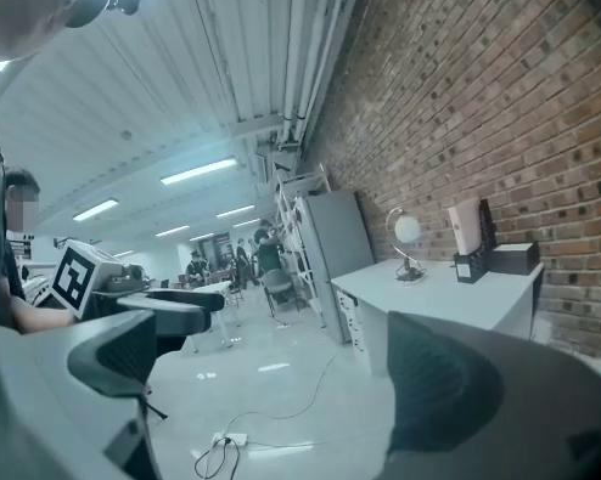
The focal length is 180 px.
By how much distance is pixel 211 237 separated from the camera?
3.458m

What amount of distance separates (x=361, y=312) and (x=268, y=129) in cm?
237.7

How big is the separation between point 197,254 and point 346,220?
2.828 m

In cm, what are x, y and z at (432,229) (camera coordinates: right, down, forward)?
(85.2, -5.9, 109.0)

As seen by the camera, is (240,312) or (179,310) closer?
(179,310)

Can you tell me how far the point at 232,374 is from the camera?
1.519m

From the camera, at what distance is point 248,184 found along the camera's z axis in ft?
12.097

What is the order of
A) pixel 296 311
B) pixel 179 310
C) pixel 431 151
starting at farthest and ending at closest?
pixel 296 311, pixel 431 151, pixel 179 310

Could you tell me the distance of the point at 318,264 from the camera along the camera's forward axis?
1831 millimetres

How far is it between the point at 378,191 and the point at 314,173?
103.0 cm

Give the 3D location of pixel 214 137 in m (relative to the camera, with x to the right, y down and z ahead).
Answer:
(-1.117, -1.381, 2.066)

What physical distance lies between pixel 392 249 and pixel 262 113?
2.263m

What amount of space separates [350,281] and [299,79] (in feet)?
6.248

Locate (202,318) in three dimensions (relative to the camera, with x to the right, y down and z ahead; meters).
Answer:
(-0.083, 0.071, 0.140)

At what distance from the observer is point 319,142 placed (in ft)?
7.530

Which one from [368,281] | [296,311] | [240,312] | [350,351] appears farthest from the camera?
[240,312]

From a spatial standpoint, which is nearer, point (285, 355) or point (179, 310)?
point (179, 310)

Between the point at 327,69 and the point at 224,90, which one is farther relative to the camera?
the point at 224,90

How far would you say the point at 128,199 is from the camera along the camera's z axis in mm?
2648

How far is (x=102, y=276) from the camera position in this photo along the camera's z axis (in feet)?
0.408

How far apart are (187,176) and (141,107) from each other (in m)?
1.209

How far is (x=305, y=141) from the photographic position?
2.713 metres

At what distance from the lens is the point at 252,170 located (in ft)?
11.593
